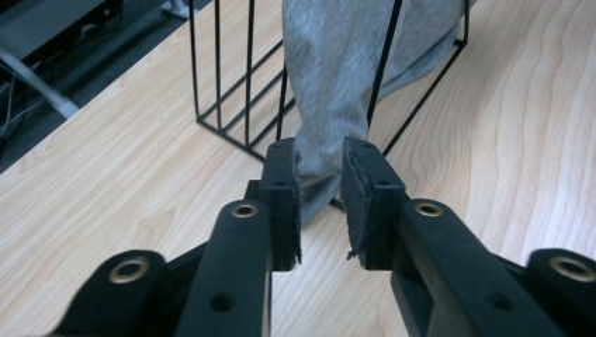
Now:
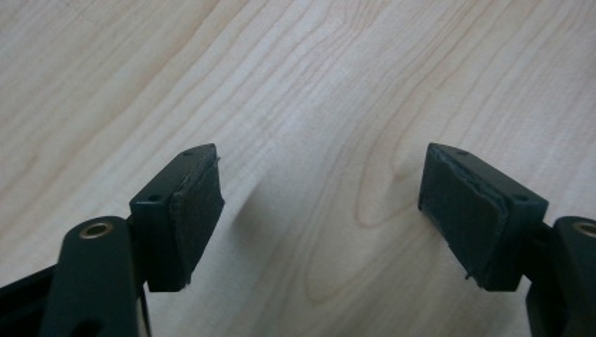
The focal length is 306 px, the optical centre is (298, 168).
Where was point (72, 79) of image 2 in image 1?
out of view
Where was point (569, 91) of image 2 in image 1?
out of view
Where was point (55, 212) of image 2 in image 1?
out of view
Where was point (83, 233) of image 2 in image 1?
on the gripper
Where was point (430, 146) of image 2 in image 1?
on the gripper
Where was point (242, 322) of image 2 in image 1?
out of view
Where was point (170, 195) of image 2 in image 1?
on the gripper
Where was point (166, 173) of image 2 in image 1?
on the gripper
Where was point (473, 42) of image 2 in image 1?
out of view
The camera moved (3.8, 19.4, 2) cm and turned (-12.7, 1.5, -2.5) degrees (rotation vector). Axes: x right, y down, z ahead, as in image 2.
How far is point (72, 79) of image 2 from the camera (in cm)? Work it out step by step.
Same point in image 1: out of view, so can't triangulate
Estimated depth ~ 14.4 cm
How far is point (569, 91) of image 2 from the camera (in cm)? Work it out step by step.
Same point in image 1: out of view, so can't triangulate
Estimated depth ~ 11.4 cm
